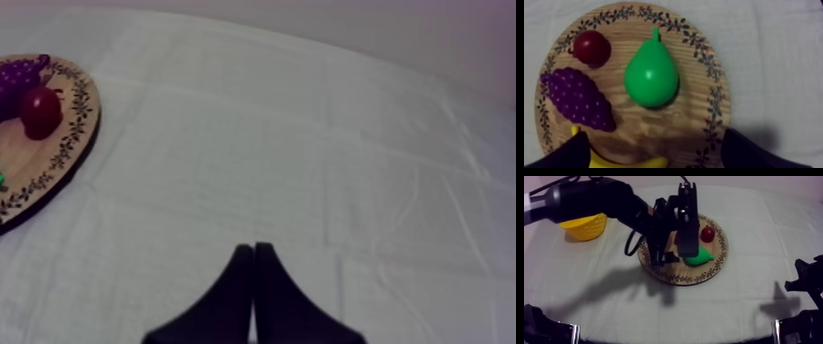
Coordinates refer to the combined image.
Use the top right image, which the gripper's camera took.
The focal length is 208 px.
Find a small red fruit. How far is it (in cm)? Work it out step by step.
Pixel: (592, 46)
Endpoints: (582, 62), (601, 34)
Apparent span = sqrt((601 - 582)^2 + (62 - 34)^2) = 34 px
Real span ≈ 4.9 cm
Distance = focal length * real span / apparent span = 208 * 4.9 / 34 = 30.0 cm
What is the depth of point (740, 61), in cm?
26.1
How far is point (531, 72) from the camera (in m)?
0.361
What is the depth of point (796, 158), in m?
0.228
